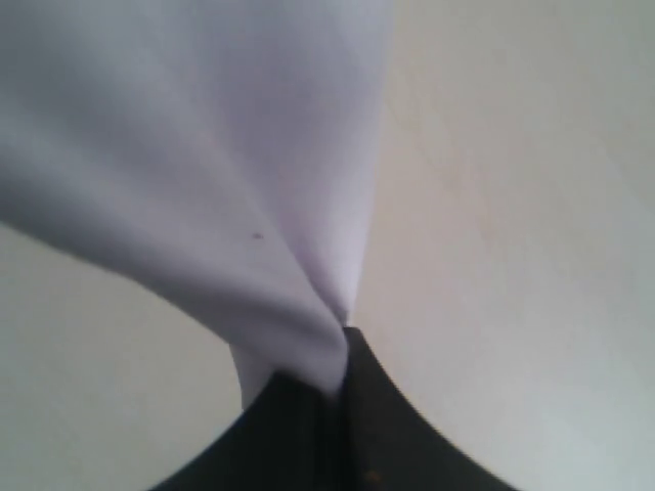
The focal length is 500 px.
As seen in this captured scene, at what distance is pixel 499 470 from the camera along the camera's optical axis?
0.235 m

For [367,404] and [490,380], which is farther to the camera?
[490,380]

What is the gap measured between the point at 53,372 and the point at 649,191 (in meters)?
0.262

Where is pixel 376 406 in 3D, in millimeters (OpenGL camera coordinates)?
(8, -30, -83)

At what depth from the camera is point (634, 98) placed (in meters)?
0.201

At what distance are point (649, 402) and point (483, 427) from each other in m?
0.075

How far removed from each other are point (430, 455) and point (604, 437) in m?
0.210

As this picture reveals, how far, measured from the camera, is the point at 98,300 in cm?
21.4

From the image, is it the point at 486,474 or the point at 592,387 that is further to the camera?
the point at 592,387

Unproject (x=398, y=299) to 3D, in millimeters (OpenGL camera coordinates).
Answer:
(31, -32, -216)

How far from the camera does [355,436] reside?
0.244 ft

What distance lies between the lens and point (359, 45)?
193 mm

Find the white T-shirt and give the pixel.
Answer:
[205,164]

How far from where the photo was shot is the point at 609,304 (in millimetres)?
218

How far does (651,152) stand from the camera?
8.07 inches

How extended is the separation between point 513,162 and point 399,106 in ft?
0.168

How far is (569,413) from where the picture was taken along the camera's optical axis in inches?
9.03

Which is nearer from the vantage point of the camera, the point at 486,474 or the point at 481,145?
the point at 486,474
